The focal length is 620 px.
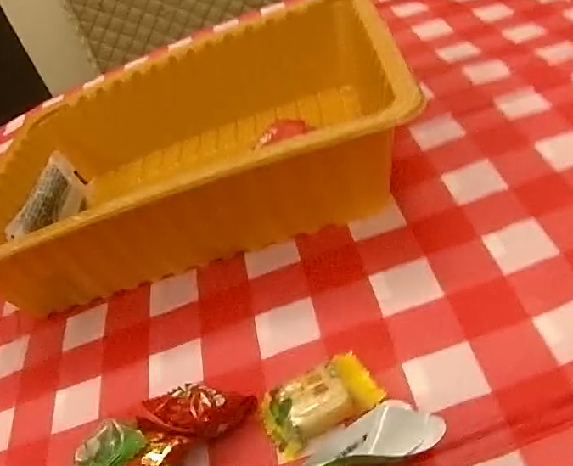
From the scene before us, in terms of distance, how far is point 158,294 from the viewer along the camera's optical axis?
0.332 m

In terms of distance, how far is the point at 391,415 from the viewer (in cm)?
19.8

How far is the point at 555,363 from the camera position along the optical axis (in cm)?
21.5

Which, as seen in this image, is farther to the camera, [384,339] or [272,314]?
[272,314]

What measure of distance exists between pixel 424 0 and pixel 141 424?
0.463 metres

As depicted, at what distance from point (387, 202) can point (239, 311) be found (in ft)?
0.313

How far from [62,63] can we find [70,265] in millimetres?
1326

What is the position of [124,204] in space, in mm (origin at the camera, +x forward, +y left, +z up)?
(281, 73, 14)

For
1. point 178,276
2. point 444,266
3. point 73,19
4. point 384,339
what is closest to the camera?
point 384,339

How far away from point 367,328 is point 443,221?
0.072 m

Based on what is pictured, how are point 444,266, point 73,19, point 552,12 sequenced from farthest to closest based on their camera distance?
point 73,19, point 552,12, point 444,266

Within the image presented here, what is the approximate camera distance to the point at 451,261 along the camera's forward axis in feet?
0.909

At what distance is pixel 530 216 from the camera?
283 mm

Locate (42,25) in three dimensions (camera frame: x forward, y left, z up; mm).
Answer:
(1426, 591, 528)

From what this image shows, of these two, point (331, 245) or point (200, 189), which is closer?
point (200, 189)

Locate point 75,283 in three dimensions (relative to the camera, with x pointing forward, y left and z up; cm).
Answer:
(33.4, 11.5, -2.6)

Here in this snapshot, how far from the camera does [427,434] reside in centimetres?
20.0

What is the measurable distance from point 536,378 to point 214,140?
303mm

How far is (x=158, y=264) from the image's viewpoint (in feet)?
1.085

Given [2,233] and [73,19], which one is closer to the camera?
[2,233]

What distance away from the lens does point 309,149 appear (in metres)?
0.266

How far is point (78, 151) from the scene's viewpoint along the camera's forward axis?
475mm

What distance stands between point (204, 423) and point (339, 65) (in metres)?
0.287
